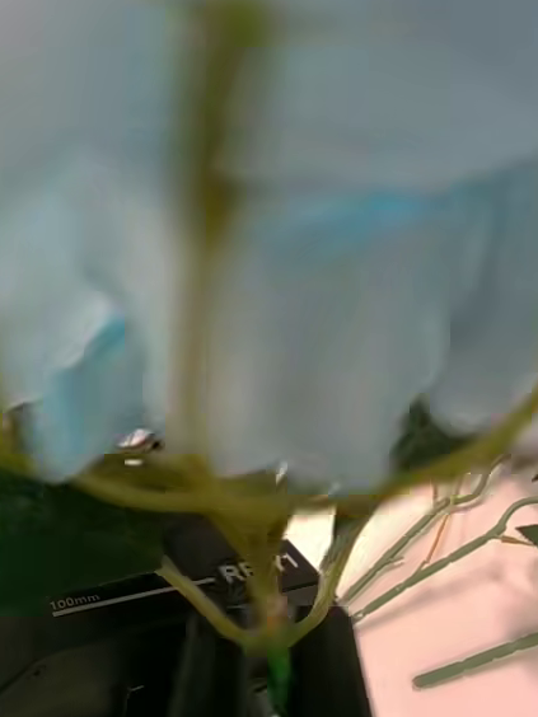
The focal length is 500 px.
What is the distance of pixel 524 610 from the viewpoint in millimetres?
309

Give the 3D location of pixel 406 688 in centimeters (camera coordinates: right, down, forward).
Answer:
(8.5, 20.4, 30.0)

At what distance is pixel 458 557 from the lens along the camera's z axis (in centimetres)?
35.1

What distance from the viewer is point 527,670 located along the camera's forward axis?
28.4 centimetres

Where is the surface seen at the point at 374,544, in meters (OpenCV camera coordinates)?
(0.082, 0.145, 0.385)

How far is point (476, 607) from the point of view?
321mm

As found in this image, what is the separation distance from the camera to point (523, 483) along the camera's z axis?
37.6 centimetres

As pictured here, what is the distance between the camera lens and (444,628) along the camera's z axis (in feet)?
1.04

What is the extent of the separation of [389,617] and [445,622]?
0.04 m

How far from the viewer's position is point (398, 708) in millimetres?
293

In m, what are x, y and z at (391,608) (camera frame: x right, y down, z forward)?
(0.085, 0.174, 0.342)

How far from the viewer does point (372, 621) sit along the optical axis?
1.115 feet

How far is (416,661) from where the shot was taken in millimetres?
310
